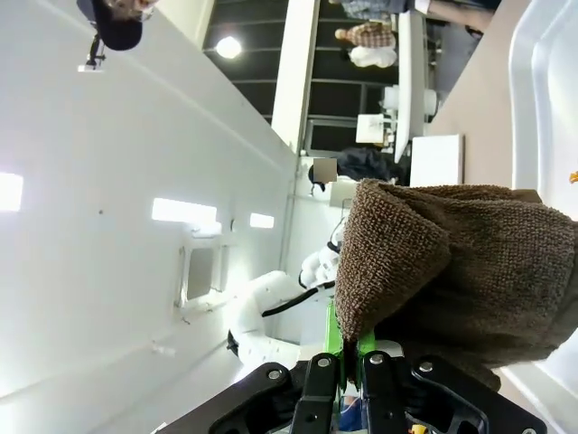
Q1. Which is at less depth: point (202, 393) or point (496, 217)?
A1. point (496, 217)

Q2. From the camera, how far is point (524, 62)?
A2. roughly 0.26 metres

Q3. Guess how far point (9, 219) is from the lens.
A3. roughly 1.22 metres

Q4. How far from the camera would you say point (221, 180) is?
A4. roughly 3.45 metres

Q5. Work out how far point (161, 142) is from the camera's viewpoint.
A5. roughly 2.41 metres

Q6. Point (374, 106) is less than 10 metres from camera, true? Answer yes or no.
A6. yes

